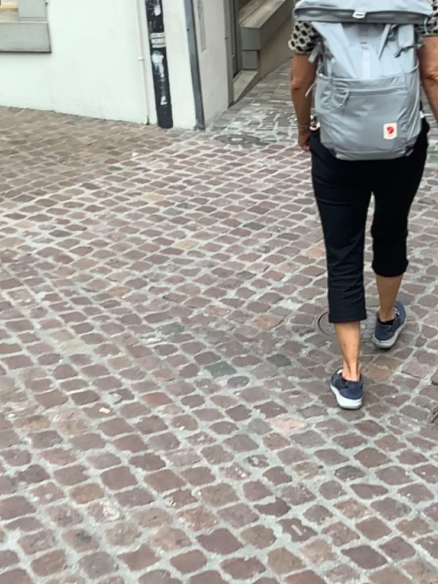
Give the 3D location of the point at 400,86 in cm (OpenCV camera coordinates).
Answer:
(50, -57, 266)

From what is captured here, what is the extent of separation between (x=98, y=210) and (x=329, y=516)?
256 centimetres

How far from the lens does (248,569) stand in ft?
7.51

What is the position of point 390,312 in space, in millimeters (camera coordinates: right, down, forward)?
(638, 74, 3484)

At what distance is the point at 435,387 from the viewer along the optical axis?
10.4ft

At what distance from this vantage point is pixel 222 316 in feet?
12.0

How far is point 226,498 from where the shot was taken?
101 inches

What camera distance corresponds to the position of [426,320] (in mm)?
3634

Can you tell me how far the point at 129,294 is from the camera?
151 inches

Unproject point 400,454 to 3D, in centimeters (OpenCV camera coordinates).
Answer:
(55, 49, 280)

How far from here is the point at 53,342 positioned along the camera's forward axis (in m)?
3.42

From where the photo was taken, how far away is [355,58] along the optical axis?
2.61 m

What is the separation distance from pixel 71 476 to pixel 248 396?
0.71m

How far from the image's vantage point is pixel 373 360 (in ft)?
11.0
